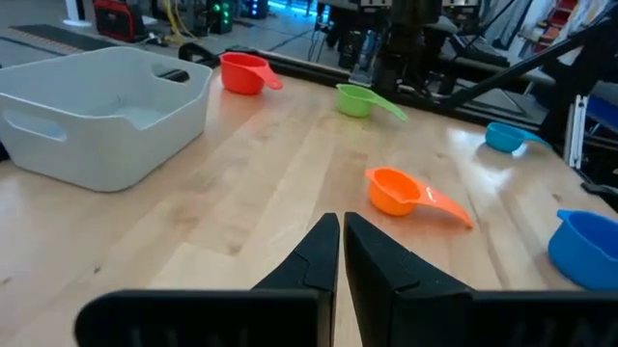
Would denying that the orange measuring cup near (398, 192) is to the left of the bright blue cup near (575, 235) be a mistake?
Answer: yes
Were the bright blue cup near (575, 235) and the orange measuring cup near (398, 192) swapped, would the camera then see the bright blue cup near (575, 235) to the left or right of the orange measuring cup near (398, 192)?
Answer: left
